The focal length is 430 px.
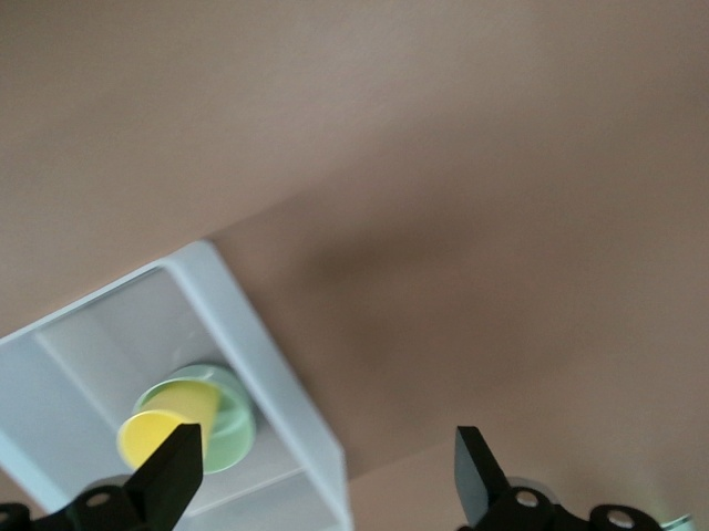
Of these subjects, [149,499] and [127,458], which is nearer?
[149,499]

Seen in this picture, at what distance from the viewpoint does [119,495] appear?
10.6 cm

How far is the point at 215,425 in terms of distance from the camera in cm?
42.6

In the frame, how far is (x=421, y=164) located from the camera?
0.40 meters

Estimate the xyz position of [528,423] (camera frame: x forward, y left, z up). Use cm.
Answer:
(51.4, -20.6, -18.4)

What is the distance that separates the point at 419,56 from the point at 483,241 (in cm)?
18.4

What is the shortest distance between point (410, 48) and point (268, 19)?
12.3cm

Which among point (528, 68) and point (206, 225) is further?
point (206, 225)

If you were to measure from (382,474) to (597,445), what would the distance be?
270 millimetres

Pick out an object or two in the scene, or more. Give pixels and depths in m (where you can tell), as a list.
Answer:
- mint-green bowl (230,430): 0.429 m
- yellow cup (167,426)
- clear bin (260,337)

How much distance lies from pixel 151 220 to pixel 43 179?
0.338 feet

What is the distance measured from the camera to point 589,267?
0.44 m

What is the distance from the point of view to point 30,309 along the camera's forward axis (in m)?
0.45

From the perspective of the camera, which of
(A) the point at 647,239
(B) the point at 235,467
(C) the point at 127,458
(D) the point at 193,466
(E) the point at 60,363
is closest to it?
(D) the point at 193,466

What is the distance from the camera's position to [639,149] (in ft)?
1.32

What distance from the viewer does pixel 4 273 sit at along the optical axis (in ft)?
1.43

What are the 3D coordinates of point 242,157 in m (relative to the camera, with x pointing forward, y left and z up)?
(0.401, 0.108, 0.106)

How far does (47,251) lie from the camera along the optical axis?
42.9cm
